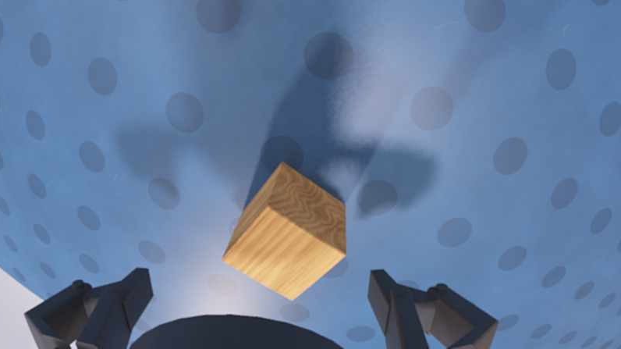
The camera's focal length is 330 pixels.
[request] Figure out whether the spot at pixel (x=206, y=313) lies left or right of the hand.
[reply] It's left for the spot at pixel (x=206, y=313).
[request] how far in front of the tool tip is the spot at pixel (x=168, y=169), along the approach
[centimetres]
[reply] 4.8 centimetres in the pointing direction.
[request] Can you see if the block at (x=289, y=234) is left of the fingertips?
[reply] no
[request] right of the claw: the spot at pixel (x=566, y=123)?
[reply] yes
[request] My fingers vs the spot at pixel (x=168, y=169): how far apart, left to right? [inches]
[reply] Looks like 1.9 inches left.
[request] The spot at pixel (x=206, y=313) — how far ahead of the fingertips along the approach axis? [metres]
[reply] Around 0.078 metres to go.
